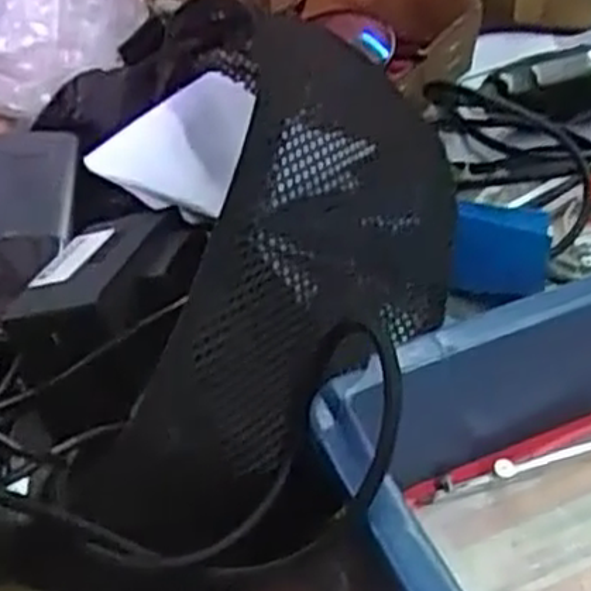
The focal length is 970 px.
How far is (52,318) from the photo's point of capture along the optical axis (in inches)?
13.71

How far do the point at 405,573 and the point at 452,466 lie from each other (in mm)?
97

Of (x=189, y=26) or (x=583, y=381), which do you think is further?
(x=189, y=26)

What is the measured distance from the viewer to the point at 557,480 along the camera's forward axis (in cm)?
37.6

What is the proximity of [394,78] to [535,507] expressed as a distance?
0.207 meters

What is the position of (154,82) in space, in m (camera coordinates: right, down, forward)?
(-0.065, -0.098, 0.450)

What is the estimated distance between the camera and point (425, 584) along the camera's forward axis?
27.6 cm

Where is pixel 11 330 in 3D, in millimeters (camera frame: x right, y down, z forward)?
(-102, 13, 349)

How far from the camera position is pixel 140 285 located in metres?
0.351

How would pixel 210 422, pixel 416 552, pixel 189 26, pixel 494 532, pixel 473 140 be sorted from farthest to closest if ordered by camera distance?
pixel 473 140 > pixel 189 26 > pixel 494 532 > pixel 210 422 > pixel 416 552

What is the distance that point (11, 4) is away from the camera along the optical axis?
44.7 cm

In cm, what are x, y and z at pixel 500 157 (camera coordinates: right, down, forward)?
(11.4, -7.7, 54.1)

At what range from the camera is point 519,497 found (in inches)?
14.66

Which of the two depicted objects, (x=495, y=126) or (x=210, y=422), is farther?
(x=495, y=126)

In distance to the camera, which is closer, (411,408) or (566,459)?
(411,408)

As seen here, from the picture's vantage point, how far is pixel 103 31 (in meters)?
0.434

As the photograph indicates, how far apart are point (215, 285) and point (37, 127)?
200 mm

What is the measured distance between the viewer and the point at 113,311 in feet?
1.118

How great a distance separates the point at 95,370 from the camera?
1.091 ft

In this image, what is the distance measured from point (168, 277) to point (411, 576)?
0.454 feet

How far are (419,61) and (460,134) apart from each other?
0.079 metres

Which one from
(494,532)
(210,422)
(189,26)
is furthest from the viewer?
(189,26)
